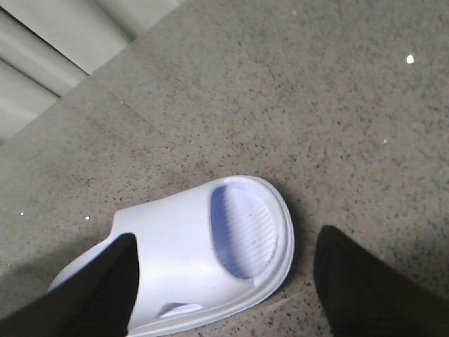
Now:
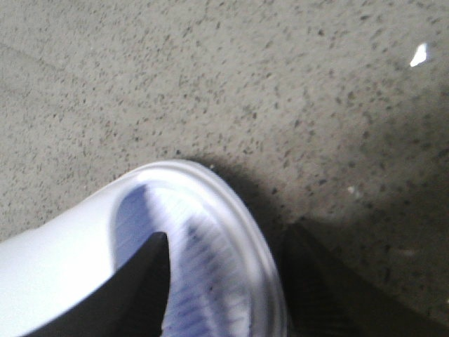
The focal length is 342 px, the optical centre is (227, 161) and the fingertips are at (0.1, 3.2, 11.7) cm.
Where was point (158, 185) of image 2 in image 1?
[235, 186]
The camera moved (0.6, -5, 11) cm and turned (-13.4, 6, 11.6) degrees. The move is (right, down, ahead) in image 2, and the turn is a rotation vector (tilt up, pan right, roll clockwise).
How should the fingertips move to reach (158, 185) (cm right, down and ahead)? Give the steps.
Same point in image 1: (235, 186)
Lens distortion: small
Corrected for the turn = (235, 186) rotated by (13.4, -6, -11.6) degrees = (196, 107)
Parallax in y = 107 − 185 = -78 px
Pixels from centre = 107 − 161 = -54 px
Depth = (focal length × move down − pixels from centre × move ahead) ÷ parallax = (342 × (-5) − (-54) × 11) ÷ (-78) = (-1710 − (-594)) ÷ (-78) = -1116 ÷ (-78) = 14.3 cm
Right of the camera = (x − centre x) × depth ÷ focal length = (158 − 227) × 14.3 ÷ 342 = -2.9 cm
Down from the camera = (y − centre y) × depth ÷ focal length = (185 − 161) × 14.3 ÷ 342 = 1.0 cm
Offset = (right, down, depth) − fingertips = (-2.9, 1.0, 14.3) − (0.1, 3.2, 11.7) = (-3.0, -2.2, 2.6) cm
Is that point where the fingertips would close? no
